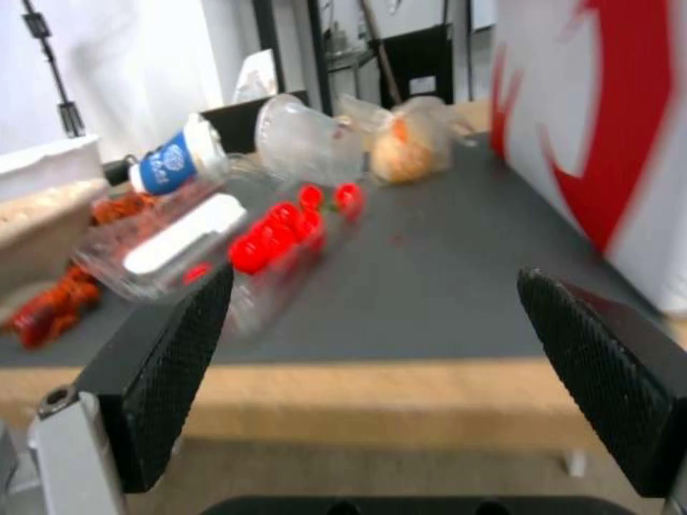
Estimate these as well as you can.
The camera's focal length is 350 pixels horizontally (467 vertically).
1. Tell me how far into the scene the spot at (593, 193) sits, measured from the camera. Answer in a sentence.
It's roughly 0.22 m from the lens.
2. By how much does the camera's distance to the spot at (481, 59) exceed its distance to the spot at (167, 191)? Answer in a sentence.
Depth difference is 2.07 m.
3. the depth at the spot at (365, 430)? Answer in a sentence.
I'd say 0.18 m.
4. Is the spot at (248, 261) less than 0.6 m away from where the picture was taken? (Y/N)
Y
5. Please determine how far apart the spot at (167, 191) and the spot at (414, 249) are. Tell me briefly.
Straight line: 0.40 m.
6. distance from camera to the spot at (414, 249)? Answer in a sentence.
It's roughly 0.28 m from the lens.
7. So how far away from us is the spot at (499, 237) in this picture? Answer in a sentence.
The depth is 0.27 m.
